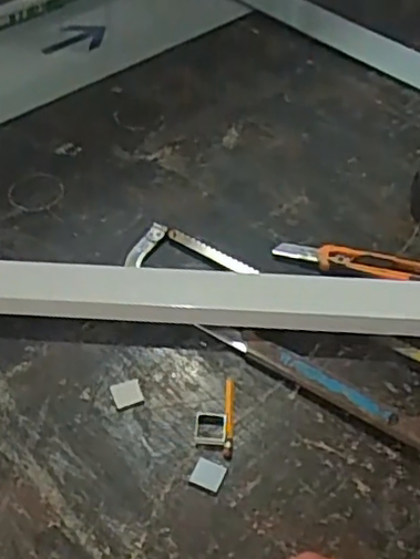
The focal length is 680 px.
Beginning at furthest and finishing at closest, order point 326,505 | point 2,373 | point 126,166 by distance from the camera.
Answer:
1. point 126,166
2. point 2,373
3. point 326,505

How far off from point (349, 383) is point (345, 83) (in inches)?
19.78

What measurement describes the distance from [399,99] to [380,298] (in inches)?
15.57

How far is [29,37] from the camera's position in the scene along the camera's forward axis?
3.587ft

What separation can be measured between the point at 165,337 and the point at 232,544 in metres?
0.216

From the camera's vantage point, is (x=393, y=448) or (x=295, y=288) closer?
(x=393, y=448)

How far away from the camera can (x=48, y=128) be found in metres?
0.909

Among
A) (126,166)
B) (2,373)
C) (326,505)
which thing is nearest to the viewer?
(326,505)

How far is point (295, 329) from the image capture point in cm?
67.5

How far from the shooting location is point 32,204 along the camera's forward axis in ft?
2.664

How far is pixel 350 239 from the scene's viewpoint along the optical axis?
2.535ft

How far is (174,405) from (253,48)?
2.121 feet

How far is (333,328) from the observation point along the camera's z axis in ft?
2.215

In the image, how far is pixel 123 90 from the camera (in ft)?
3.220

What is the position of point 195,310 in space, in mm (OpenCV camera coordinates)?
(-14, 31, 668)

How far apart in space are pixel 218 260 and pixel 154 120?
0.274 m

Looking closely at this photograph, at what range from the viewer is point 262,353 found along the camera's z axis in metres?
0.661

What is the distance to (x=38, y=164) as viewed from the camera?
0.867 meters

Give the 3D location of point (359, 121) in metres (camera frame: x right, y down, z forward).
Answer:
(0.200, -0.211, 0.932)

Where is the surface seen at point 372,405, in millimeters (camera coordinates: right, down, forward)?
(148, 115, 623)

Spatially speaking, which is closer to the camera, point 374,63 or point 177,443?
point 177,443

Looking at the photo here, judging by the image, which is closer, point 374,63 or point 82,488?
point 82,488

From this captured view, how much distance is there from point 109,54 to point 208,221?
500 mm
